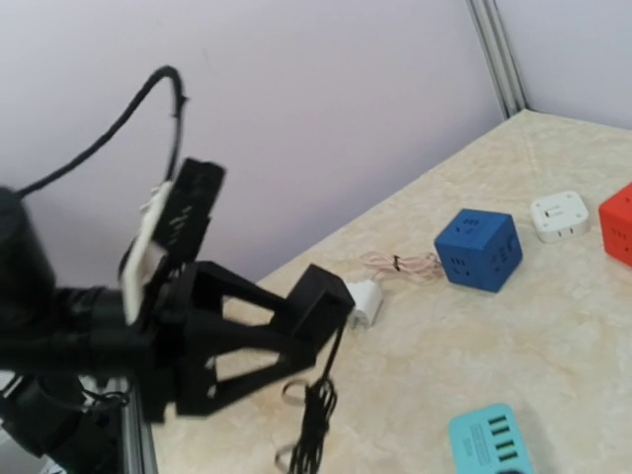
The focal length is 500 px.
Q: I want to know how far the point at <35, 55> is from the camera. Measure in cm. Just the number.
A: 55.0
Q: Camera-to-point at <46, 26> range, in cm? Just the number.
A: 54.3
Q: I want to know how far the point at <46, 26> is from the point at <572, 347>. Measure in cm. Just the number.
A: 65.9
